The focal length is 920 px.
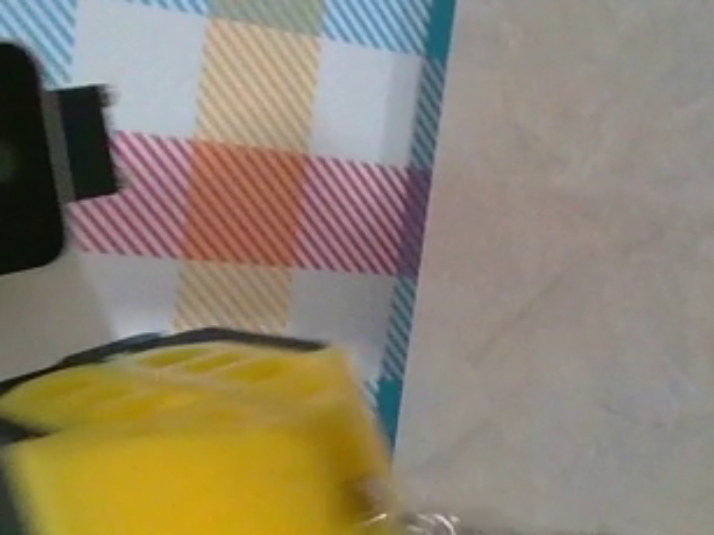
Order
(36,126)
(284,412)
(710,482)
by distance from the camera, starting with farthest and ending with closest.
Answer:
(710,482)
(36,126)
(284,412)

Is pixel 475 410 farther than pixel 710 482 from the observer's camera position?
Yes

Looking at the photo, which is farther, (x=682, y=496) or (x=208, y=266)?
(x=208, y=266)

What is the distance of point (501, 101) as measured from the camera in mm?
584

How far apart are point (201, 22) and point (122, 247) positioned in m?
0.171

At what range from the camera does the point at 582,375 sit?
19.12 inches

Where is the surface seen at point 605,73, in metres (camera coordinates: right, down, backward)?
(0.134, -0.104, -0.487)

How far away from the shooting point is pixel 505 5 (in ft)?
1.937

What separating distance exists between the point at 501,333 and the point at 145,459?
476 millimetres

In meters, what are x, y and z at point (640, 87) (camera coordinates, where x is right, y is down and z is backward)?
(0.144, -0.091, -0.459)

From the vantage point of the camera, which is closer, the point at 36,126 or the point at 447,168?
the point at 36,126

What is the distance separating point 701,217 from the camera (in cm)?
41.3

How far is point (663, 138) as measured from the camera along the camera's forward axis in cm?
43.9

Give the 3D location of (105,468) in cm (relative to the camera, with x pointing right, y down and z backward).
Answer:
(-2.8, 2.3, -10.4)

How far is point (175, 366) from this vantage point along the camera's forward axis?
5.70 inches

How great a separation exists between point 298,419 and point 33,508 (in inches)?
1.33

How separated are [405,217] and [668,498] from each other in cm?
37.4

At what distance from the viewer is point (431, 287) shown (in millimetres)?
655

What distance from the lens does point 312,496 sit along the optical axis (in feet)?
0.330

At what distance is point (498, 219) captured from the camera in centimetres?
57.5

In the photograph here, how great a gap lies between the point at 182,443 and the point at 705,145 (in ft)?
1.203

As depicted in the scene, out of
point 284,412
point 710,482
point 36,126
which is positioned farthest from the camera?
point 710,482

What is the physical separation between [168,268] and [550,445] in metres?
0.315
